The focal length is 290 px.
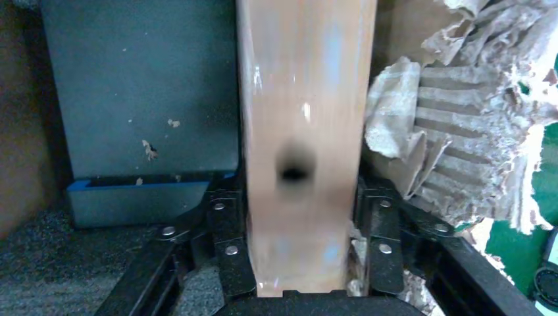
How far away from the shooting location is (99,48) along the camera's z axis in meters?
0.237

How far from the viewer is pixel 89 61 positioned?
23.8 centimetres

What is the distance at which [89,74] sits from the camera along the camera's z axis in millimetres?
241

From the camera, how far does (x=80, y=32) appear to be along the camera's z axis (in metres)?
0.231

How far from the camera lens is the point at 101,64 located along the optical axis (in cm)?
24.0

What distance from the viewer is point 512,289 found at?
0.077 metres

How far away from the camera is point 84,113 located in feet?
0.820

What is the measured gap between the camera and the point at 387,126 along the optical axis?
127 millimetres

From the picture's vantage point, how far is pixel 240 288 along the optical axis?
0.260ft
